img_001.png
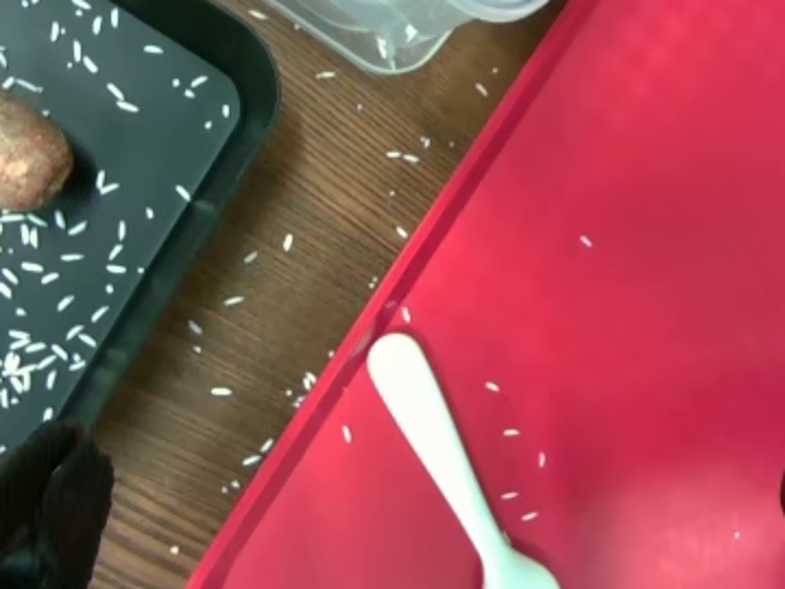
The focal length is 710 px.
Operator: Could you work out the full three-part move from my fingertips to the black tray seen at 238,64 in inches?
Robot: left by 2.9 inches, then up by 0.3 inches, then forward by 6.9 inches
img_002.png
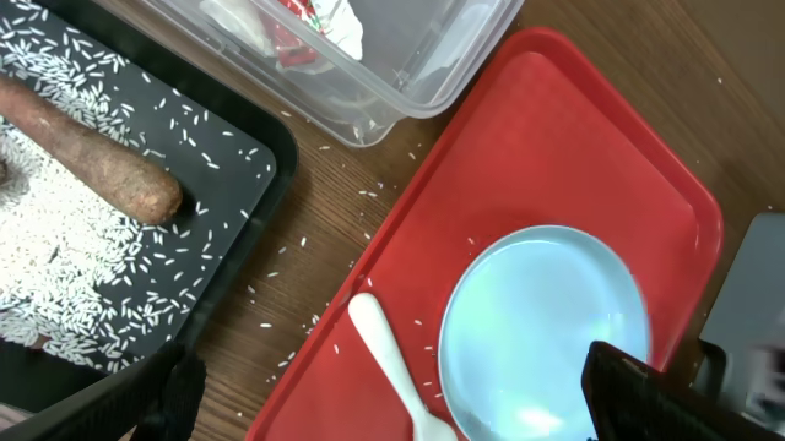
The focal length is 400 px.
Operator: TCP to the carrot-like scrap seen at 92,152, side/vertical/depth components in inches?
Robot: left by 6.4 inches, then up by 0.5 inches, then forward by 5.4 inches
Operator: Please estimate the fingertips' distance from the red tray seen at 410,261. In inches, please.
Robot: about 7.8 inches
